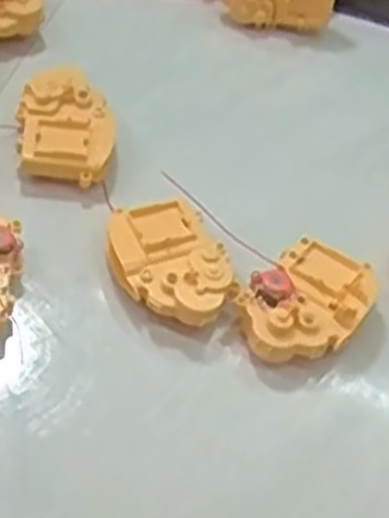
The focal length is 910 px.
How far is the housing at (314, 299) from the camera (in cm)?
61.9
